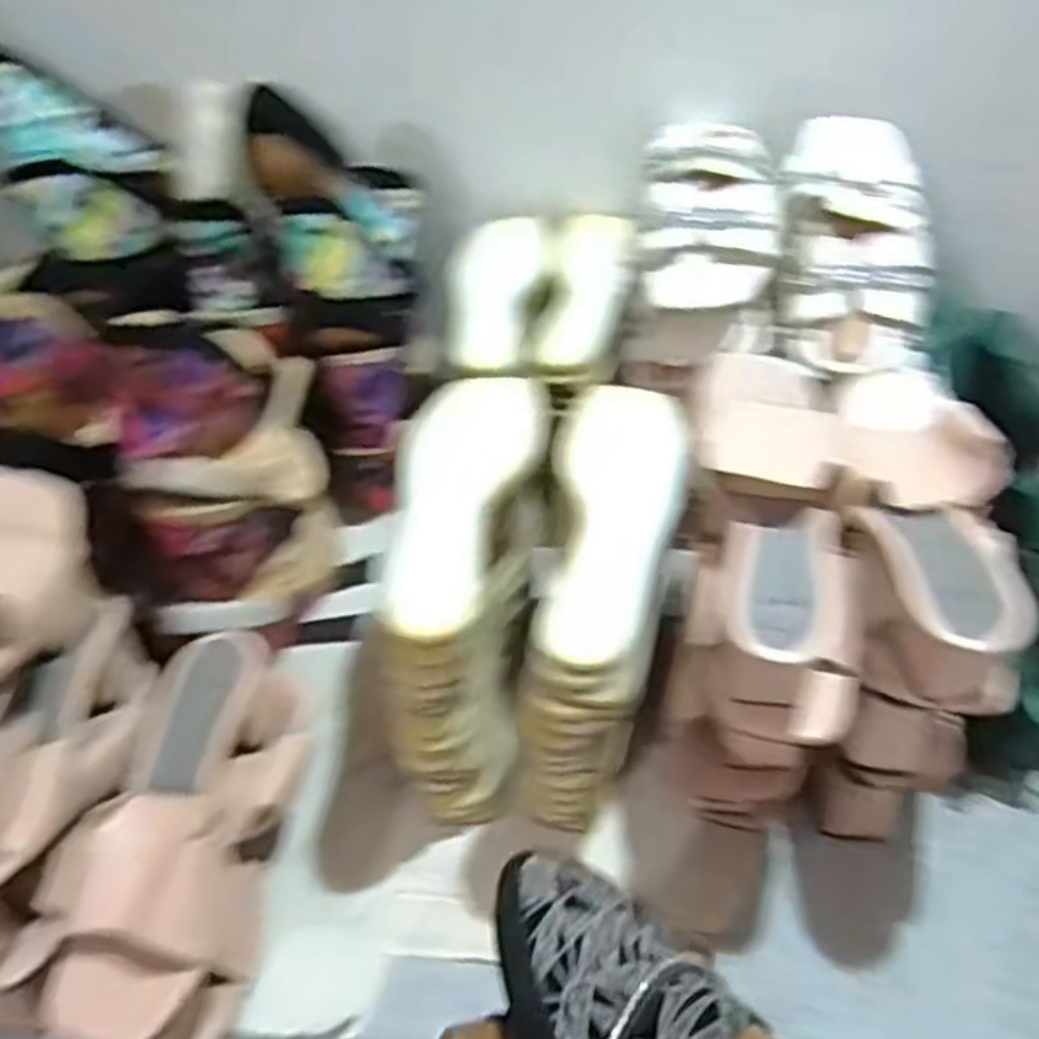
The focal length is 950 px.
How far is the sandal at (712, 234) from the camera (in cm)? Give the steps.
Endpoints: (715, 122), (691, 371)
Physical size ≈ 20.7 cm
Size in pixels = √((715 − 691)² + (371 − 122)²) = 250 px
Depth = focal length × physical size ÷ size in pixels = 950 × 20.7 ÷ 250 = 78.7 cm
